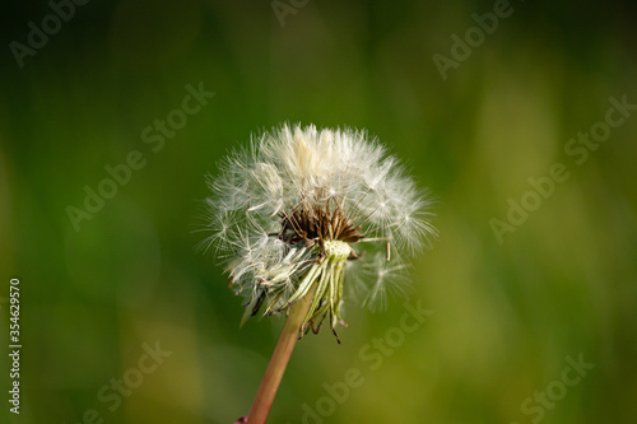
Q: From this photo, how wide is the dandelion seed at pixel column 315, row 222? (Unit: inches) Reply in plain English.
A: A grasp on the dandelion seed at pixel column 315, row 222 requires a jaw opening of about 1.6 inches.
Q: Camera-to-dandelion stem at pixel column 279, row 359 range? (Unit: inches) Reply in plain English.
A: The camera sees the dandelion stem at pixel column 279, row 359 at a depth of 5.8 inches.
